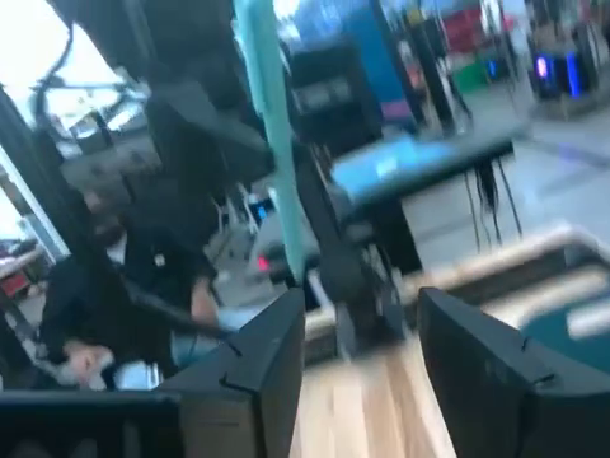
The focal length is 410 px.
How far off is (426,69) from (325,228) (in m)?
0.98

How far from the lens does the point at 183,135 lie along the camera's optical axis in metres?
0.21

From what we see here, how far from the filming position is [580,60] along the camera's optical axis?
3988mm

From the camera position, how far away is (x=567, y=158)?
326.6 centimetres

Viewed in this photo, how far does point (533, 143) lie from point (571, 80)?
0.82 metres

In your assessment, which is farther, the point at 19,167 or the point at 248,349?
the point at 19,167

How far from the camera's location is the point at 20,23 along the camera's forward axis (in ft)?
7.82

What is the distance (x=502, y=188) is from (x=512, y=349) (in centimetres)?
145.0

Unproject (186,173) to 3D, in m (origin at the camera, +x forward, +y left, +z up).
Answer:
(0.220, 0.062, 0.029)

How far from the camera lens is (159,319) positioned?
707mm

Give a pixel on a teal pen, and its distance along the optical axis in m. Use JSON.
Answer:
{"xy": [276, 117], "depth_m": 0.175}

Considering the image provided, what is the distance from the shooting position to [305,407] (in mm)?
621

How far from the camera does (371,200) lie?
1.01m

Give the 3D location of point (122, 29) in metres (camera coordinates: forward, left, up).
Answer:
(0.259, 0.113, 0.123)

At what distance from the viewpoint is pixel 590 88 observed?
4.07 m

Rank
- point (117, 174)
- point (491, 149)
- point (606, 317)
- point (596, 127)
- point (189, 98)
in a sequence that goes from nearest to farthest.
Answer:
1. point (189, 98)
2. point (117, 174)
3. point (606, 317)
4. point (491, 149)
5. point (596, 127)

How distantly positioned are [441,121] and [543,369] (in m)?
1.45

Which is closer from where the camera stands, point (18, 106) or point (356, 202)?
point (18, 106)
